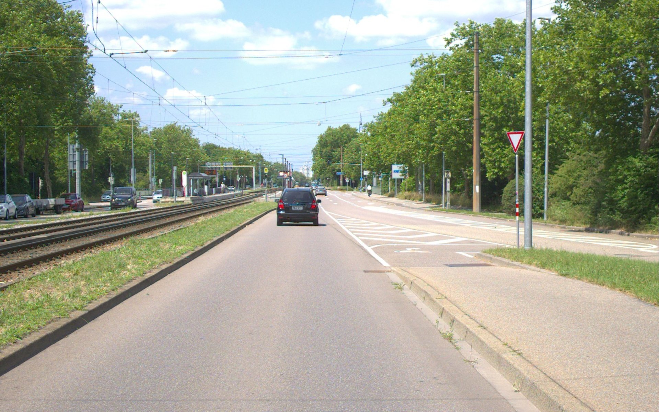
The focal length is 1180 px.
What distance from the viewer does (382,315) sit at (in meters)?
14.1

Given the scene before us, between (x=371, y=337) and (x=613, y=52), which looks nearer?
(x=371, y=337)

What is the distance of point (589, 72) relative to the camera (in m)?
45.3

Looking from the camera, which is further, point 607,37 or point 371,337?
point 607,37

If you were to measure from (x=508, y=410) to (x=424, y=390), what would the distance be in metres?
0.96

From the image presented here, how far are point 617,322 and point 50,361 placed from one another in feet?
17.8

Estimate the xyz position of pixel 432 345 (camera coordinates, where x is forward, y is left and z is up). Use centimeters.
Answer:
(1131, -102, -137)

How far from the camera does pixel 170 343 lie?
1134 centimetres

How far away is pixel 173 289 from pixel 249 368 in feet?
25.2

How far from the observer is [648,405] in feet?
24.4

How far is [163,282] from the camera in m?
18.5

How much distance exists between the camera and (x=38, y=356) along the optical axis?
1032cm

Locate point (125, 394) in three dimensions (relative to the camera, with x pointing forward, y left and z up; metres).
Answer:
(8.57, 1.47, -1.40)

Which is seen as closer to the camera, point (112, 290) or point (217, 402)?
point (217, 402)

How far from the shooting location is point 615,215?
47038 millimetres

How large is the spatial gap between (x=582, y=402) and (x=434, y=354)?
3.17 m

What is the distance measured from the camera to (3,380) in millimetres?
9119

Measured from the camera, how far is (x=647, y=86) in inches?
1666

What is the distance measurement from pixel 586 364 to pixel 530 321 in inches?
110

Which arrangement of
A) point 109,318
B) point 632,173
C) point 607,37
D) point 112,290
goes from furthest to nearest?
point 632,173, point 607,37, point 112,290, point 109,318

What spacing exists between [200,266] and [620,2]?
2864cm

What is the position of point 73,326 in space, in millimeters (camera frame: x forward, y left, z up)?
(11931, 2570, -1254)

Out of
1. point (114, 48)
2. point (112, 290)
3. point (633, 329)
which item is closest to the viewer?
point (633, 329)
